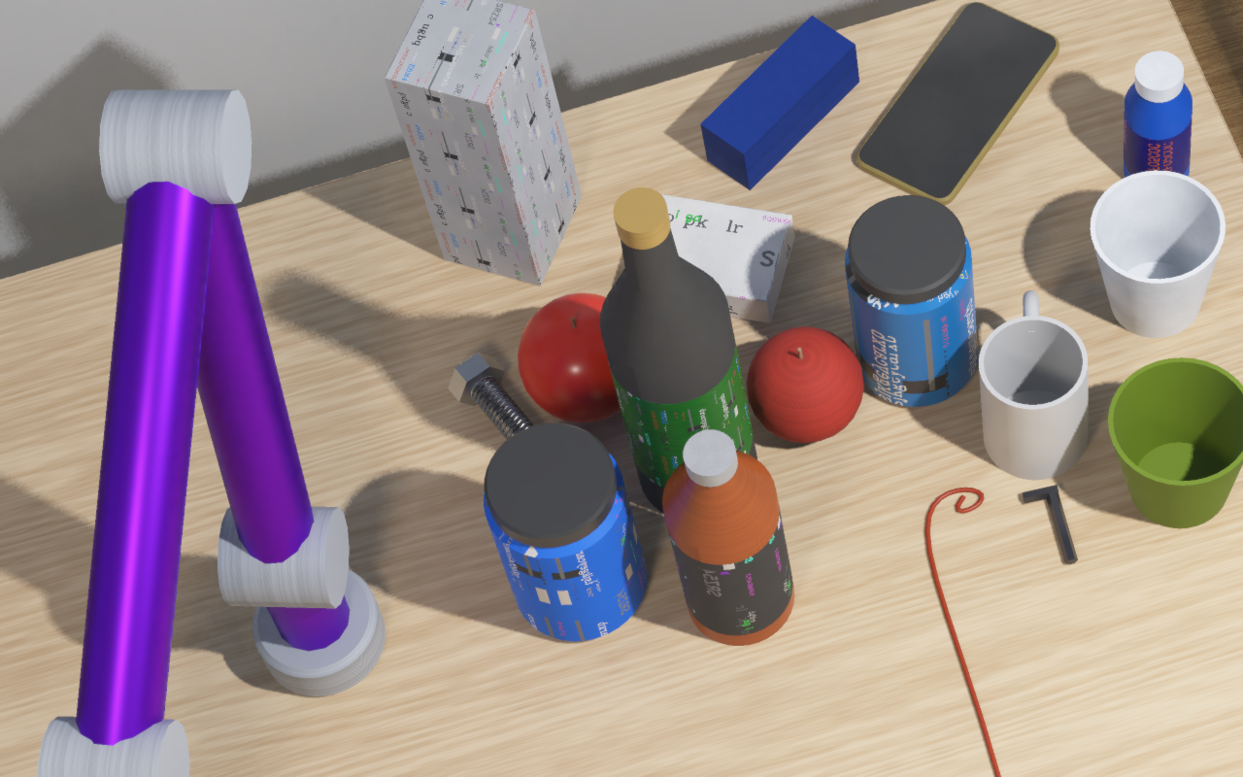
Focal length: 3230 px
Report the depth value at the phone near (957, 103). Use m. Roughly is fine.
2.1
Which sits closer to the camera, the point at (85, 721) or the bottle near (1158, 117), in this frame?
point at (85, 721)
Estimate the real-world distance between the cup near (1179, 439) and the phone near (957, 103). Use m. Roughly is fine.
0.3
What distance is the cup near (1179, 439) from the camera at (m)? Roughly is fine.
2.0
